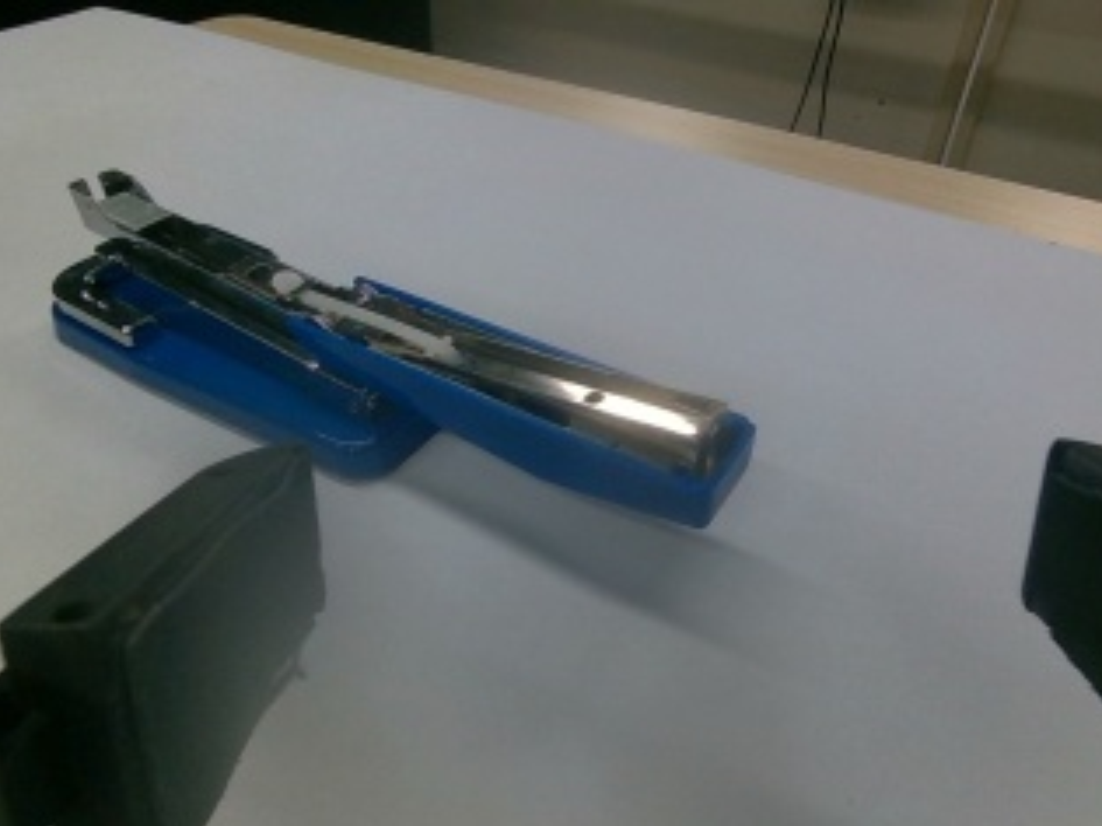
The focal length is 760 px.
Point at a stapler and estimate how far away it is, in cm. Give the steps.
Position in the image: (344, 369)
Endpoints: (350, 479), (419, 299)
Size in the image = √((419 − 350)² + (479 − 299)²) = 193 px
Physical size ≈ 4.7 cm
Depth = focal length × physical size ÷ size in the image = 760 × 4.7 ÷ 193 = 18.5 cm
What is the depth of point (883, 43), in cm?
123.9
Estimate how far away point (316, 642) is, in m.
0.154
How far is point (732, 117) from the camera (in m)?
1.408
